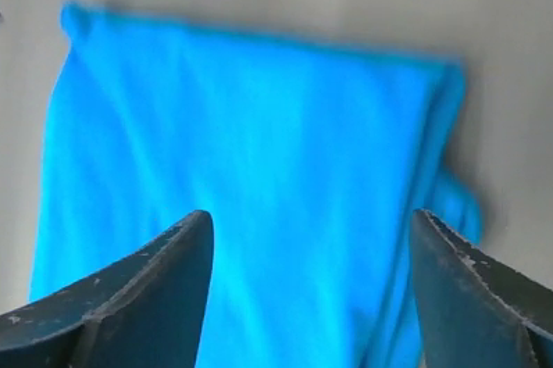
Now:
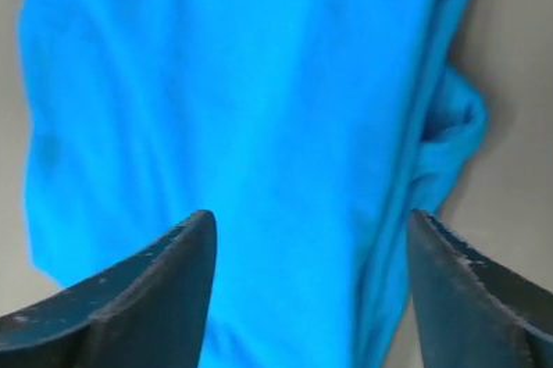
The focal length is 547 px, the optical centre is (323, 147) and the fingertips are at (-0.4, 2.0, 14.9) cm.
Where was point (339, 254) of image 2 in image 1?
[340, 346]
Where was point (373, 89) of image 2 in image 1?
[371, 188]
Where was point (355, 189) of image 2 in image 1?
[354, 281]
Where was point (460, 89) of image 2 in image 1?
[453, 195]
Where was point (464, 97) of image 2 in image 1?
[458, 203]
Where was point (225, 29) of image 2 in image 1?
[238, 124]
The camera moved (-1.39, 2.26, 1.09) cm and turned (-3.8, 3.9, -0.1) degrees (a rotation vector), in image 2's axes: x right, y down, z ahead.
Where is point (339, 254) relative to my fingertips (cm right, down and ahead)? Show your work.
In image 1: (340, 346)
Lens distortion: small
With the camera's turn undone = (340, 346) rotated by (3.8, -3.9, 0.1) degrees = (302, 306)
Parallax in y = 306 - 254 = 52 px
Pixels from centre = 306 - 147 = 159 px
Depth = (focal length * move down - pixels from centre * move ahead) / parallax = (547 * 2.26 - 159 * 1.09) / 52 = (1236.22 - 173.31) / 52 = 1062.91 / 52 = 20.4 cm
Right of the camera = (x - centre x) * depth / focal length = (339 - 323) * 20.4 / 547 = 0.6 cm
Down from the camera = (y - centre y) * depth / focal length = (254 - 147) * 20.4 / 547 = 4.0 cm
Offset = (right, down, depth) - fingertips = (0.6, 4.0, 20.4) - (-0.4, 2.0, 14.9) = (1.0, 2.0, 5.5) cm
Between the fingers? no
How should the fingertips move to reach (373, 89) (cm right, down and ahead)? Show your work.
In image 1: (371, 188)
Lens distortion: small
With the camera's turn undone = (371, 188) rotated by (3.8, -3.9, 0.1) degrees = (334, 152)
Parallax in y = 152 - 89 = 63 px
Pixels from centre = 152 - 147 = 5 px
Depth = (focal length * move down - pixels from centre * move ahead) / parallax = (547 * 2.26 - 5 * 1.09) / 63 = (1236.22 - 5.45) / 63 = 1230.77 / 63 = 19.5 cm
Right of the camera = (x - centre x) * depth / focal length = (373 - 323) * 19.5 / 547 = 1.8 cm
Down from the camera = (y - centre y) * depth / focal length = (89 - 147) * 19.5 / 547 = -2.1 cm
Offset = (right, down, depth) - fingertips = (1.8, -2.1, 19.5) - (-0.4, 2.0, 14.9) = (2.2, -4.1, 4.6) cm
Between the fingers? no
